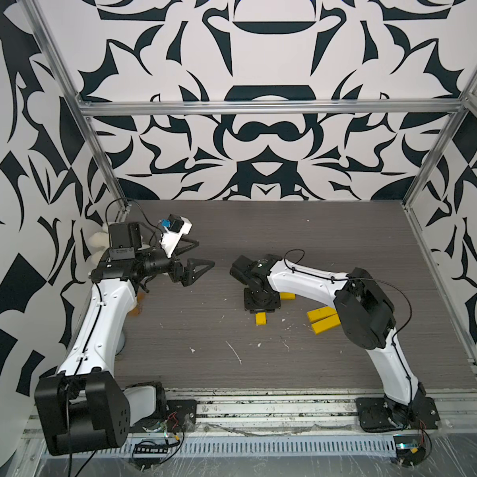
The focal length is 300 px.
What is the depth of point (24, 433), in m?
0.734
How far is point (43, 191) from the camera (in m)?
0.811
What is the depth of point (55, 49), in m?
0.814
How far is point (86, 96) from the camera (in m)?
0.933
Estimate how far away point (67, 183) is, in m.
0.911
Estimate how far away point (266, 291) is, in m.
0.705
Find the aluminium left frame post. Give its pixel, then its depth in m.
(39, 28), 0.761 m
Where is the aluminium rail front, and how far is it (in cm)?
(473, 415), 77.4 cm
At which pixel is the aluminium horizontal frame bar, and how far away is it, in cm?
(146, 107), 94.9 cm
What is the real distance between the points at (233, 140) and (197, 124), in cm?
13.2
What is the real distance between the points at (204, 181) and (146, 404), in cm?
80.5
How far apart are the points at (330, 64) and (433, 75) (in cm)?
32.1
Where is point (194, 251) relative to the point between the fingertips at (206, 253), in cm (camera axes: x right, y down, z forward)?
-3.2, -0.3, 1.6
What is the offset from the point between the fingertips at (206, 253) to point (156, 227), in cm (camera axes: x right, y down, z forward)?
-8.8, -6.2, -11.5
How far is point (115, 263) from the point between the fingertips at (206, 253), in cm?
23.1
